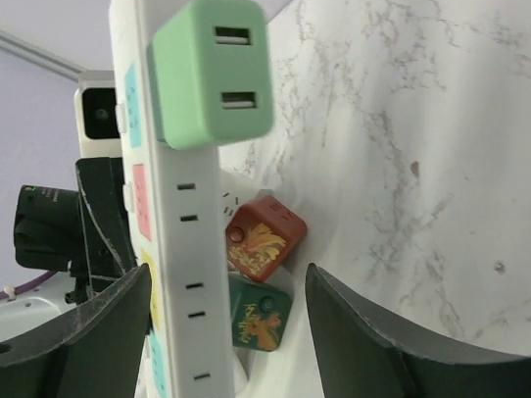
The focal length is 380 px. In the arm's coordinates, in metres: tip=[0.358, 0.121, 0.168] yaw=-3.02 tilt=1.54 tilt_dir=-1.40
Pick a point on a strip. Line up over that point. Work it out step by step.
Strip: at (181, 270)
Spot straight below the gripper: (457, 346)
Error right in the picture ≈ -0.015 m
Error up in the picture ≈ 0.006 m
Picture right, in the arm's axes = (cos(yaw), sin(yaw)) = (cos(-3.02), sin(-3.02)) = (-0.993, -0.121)
Picture up, in the arm's axes = (-sin(yaw), cos(yaw)) = (0.121, -0.993)
Move = error right · picture right + error up · picture up = -0.015 · (-0.993, -0.121) + 0.006 · (0.121, -0.993) = (0.016, -0.004) m
New position = tip + move = (0.358, 0.121) + (0.016, -0.004) = (0.374, 0.117) m
Distance to move = √(0.016² + (-0.004)²) = 0.016 m
Lined up already (within 0.02 m)? 0.016 < 0.02, so yes
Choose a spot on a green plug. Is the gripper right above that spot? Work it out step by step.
Green plug: at (213, 69)
Spot straight below the gripper: (457, 346)
Error right in the picture ≈ 0.058 m (as if seen from straight overhead; perspective puts the point's pixel left of the landing spot)
Error up in the picture ≈ 0.027 m
Picture right, in the arm's axes = (cos(yaw), sin(yaw)) = (cos(-3.02), sin(-3.02)) = (-0.993, -0.121)
Picture up, in the arm's axes = (-sin(yaw), cos(yaw)) = (0.121, -0.993)
Move = error right · picture right + error up · picture up = 0.058 · (-0.993, -0.121) + 0.027 · (0.121, -0.993) = (-0.054, -0.034) m
New position = tip + move = (0.358, 0.121) + (-0.054, -0.034) = (0.304, 0.087) m
Distance to move = √((-0.054)² + (-0.034)²) = 0.064 m
Lined up (within 0.02 m)? 0.064 ≥ 0.02, so no
